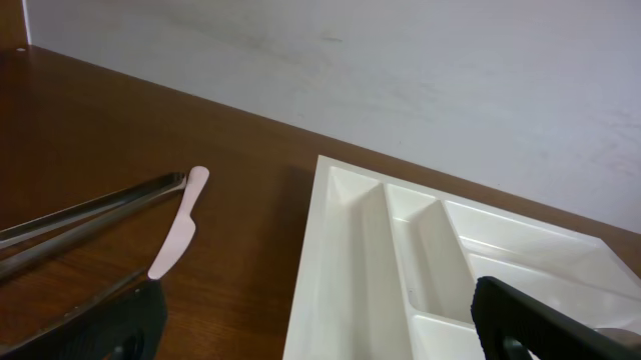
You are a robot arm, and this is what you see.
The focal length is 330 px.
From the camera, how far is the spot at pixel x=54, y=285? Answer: roughly 24.2 cm
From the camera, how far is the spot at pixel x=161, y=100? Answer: roughly 55.4 cm
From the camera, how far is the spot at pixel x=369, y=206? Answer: roughly 43.3 cm
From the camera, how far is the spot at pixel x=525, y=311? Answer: roughly 7.2 cm
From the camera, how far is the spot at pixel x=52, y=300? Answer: roughly 23.3 cm
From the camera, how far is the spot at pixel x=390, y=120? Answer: roughly 61.1 cm
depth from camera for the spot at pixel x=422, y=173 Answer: roughly 61.7 cm
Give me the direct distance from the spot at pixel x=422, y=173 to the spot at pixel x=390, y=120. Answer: roughly 11.8 cm
